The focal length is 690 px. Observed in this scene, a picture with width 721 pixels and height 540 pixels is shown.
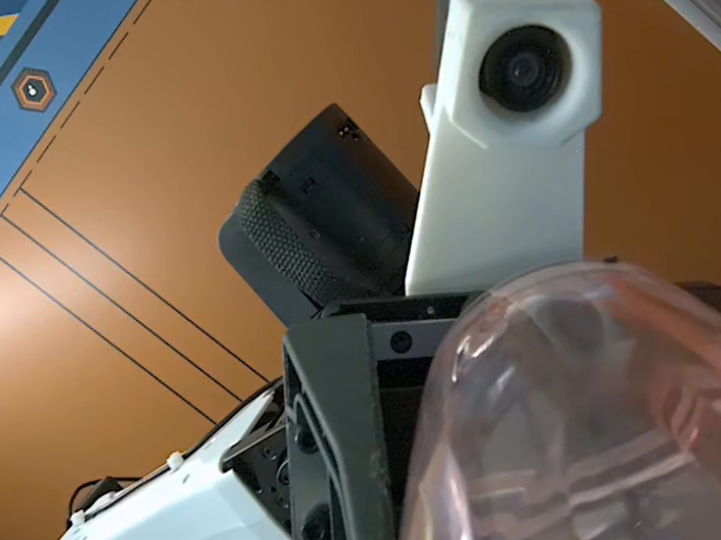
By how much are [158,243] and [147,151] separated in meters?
0.096

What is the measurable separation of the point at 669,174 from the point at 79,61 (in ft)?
2.181

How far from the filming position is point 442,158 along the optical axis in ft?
0.572

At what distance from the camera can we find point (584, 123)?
159 mm

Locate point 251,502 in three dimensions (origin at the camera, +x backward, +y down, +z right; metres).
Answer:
(-0.308, 0.094, -0.046)

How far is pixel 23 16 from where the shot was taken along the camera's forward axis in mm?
781

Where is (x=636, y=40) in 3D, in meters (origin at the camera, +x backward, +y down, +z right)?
(-0.740, -0.242, 0.311)

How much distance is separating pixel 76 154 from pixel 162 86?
0.118 metres

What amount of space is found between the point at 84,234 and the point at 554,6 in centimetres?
74.2

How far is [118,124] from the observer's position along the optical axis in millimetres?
788

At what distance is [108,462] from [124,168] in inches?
12.45

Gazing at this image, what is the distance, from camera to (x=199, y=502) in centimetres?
32.7

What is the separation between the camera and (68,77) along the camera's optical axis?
78.6 centimetres

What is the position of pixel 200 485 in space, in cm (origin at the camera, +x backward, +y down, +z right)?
(-32.4, 9.1, -7.1)

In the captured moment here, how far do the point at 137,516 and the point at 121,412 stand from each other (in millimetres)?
494

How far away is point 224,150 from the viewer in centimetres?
78.4

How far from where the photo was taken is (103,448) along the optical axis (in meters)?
0.830

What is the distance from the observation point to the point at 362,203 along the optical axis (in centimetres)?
24.8
